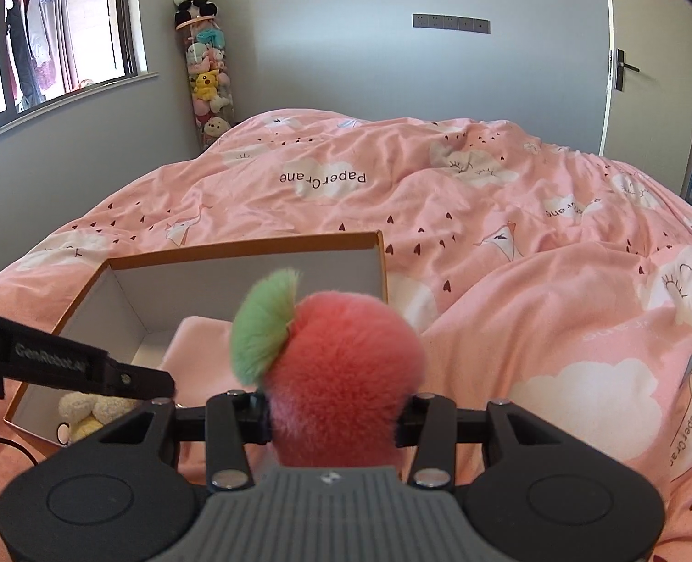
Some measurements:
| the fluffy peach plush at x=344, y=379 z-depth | 9.5 centimetres. |
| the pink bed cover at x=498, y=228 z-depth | 49.8 centimetres. |
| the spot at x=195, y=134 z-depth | 202.7 centimetres. |
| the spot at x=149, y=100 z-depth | 156.9 centimetres. |
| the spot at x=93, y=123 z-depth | 124.1 centimetres. |
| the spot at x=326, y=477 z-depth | 5.3 centimetres. |
